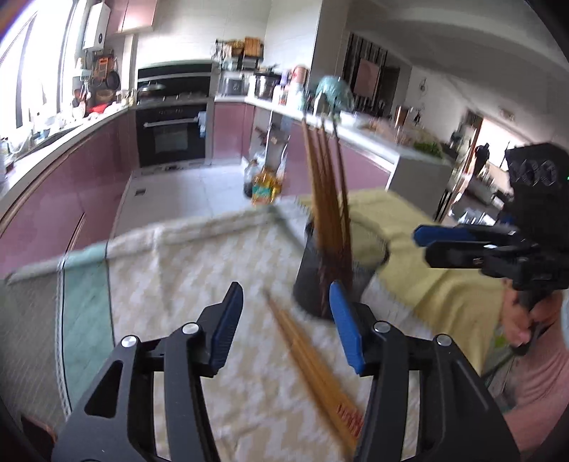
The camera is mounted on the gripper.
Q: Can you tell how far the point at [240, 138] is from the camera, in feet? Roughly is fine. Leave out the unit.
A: 7
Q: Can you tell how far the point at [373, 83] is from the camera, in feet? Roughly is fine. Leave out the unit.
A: 10
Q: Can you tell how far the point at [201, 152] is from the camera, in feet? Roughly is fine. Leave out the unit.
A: 7
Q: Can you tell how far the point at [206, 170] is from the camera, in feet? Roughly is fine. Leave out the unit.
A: 7
